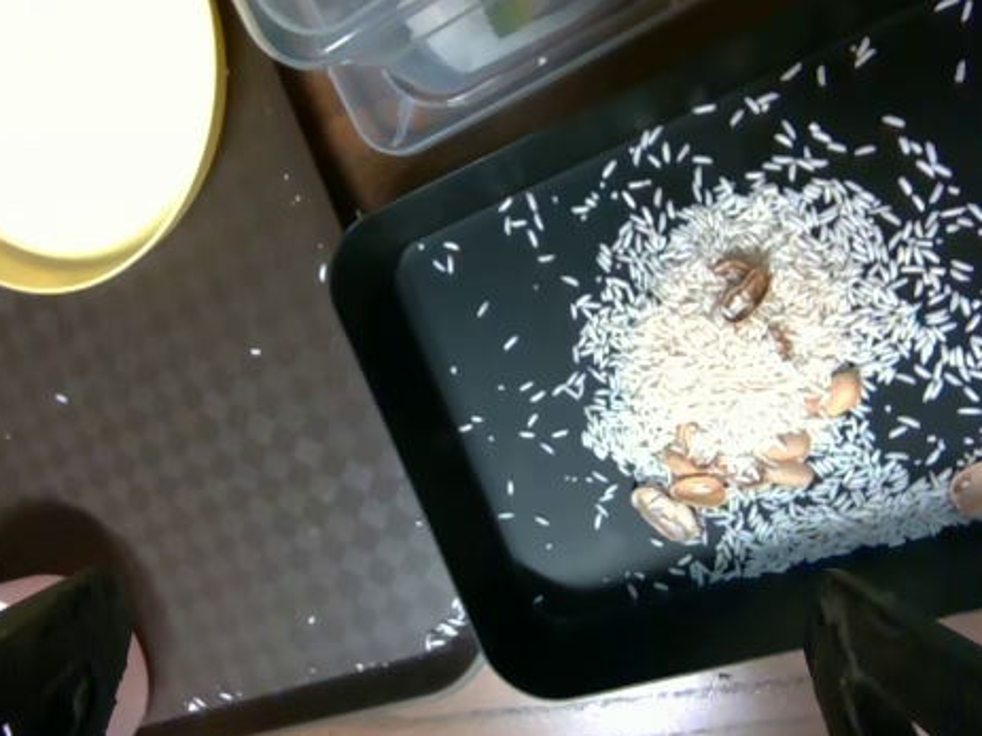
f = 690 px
fingertip-to-black tray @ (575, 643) distance:
0.199m
